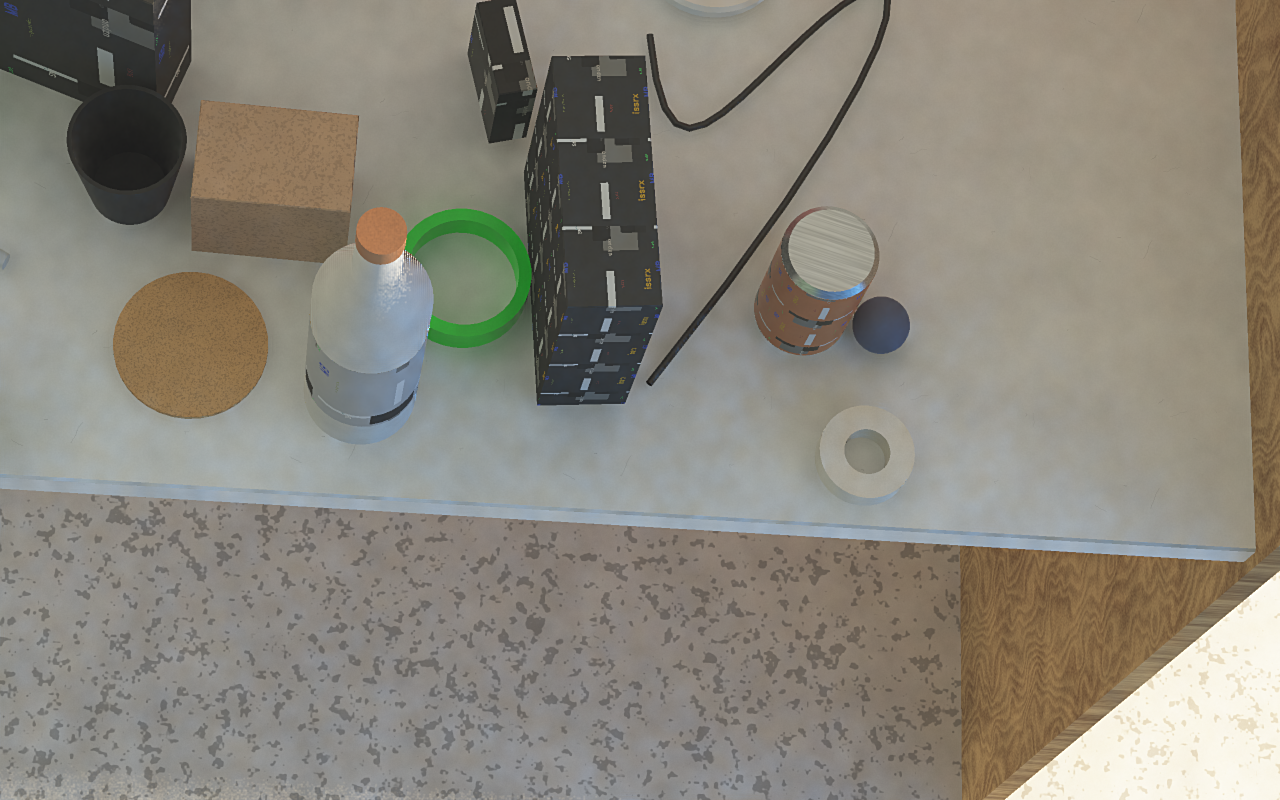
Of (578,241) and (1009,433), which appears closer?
(578,241)

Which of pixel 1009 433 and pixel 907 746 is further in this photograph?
pixel 907 746

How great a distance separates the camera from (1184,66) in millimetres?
2327

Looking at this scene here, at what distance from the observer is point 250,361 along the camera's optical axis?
216.3cm

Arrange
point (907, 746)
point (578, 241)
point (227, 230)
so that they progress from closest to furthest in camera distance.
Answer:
1. point (578, 241)
2. point (227, 230)
3. point (907, 746)

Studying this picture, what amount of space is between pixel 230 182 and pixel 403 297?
20.4cm

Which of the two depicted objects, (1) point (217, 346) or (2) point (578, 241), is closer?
(2) point (578, 241)

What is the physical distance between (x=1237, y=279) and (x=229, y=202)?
28.29 inches

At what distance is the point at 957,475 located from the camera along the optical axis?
2.206 meters

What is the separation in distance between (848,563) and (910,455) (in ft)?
3.188

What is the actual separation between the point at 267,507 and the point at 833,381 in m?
1.013

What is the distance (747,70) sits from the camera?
2.282m

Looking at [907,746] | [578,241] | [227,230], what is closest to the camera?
[578,241]

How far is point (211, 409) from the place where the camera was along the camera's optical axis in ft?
7.052

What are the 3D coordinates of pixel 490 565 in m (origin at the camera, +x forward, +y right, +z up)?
(3.103, -0.145, -0.160)

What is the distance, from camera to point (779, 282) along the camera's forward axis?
213.3 centimetres

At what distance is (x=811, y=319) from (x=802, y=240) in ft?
0.201

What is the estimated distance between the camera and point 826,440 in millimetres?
2182

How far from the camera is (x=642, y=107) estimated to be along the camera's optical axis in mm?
2046

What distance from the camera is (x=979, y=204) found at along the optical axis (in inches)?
89.45

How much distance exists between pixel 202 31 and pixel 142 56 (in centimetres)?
14.5

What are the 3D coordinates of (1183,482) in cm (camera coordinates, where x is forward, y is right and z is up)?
(222.5, 37.8, -5.7)

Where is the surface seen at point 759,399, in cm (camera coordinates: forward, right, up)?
(220.5, 8.2, 0.0)
